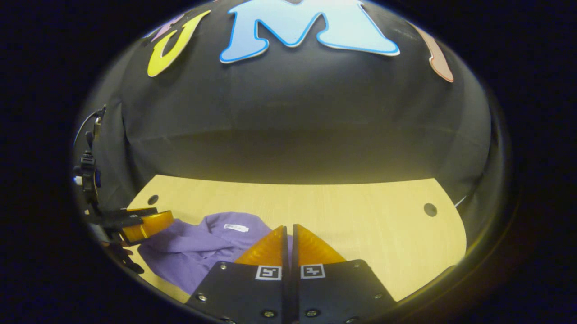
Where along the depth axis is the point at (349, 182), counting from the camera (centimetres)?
36.2 cm
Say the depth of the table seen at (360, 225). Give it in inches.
9.8 in
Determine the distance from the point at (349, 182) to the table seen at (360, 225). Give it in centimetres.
14.4 cm
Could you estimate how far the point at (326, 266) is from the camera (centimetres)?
6.4 cm
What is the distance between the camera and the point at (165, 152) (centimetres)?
38.3 cm
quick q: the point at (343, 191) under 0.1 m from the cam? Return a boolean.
false
